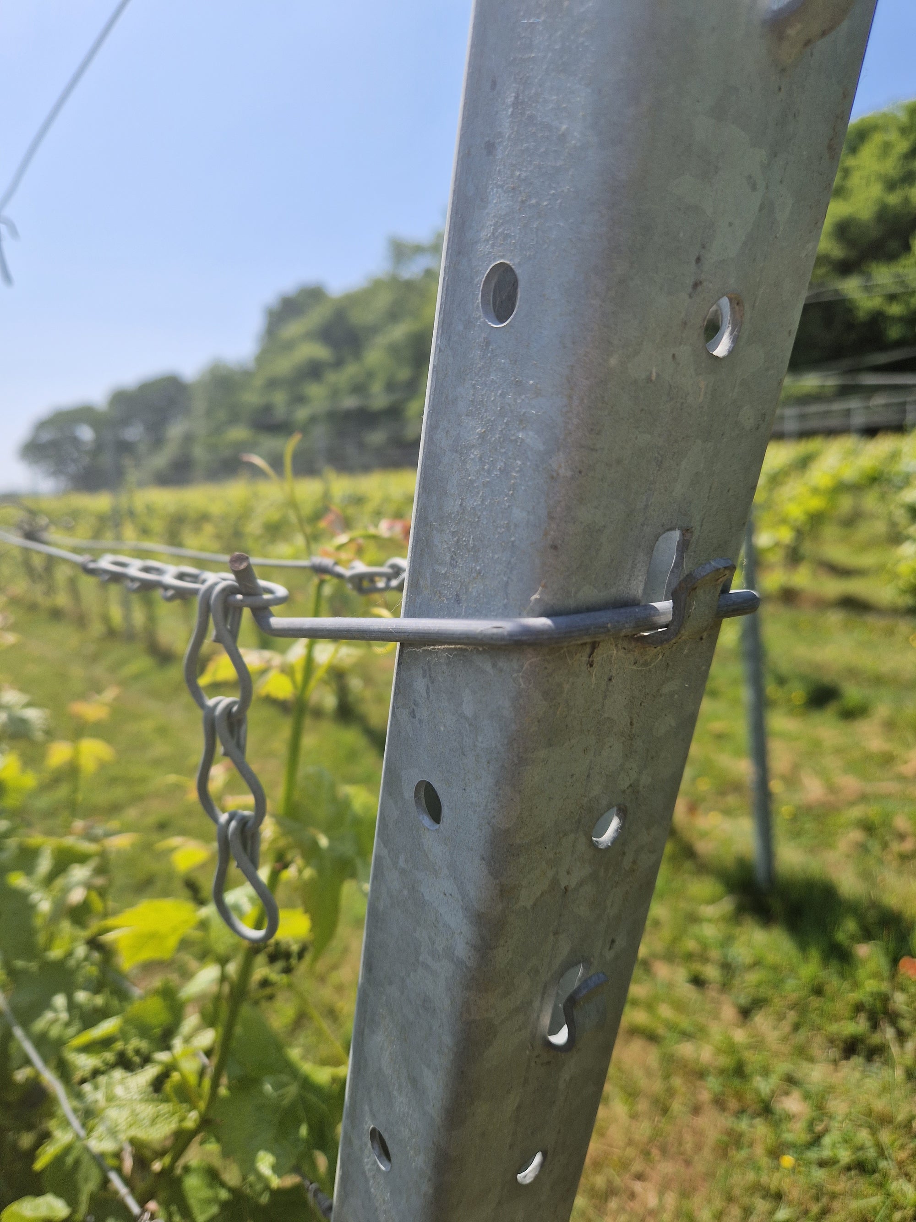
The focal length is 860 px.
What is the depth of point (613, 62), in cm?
25.2
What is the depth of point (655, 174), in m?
0.26
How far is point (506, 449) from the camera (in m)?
0.28
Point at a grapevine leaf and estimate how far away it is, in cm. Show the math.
Pixel: (149, 930)
Edge pixels: (106, 941), (197, 913)
Apparent span = √((197 − 106)² + (941 − 913)²) = 95 px
Real span ≈ 6.0 cm
Depth = focal length × real span ÷ apparent span = 860 × 6.0 ÷ 95 = 54.3 cm
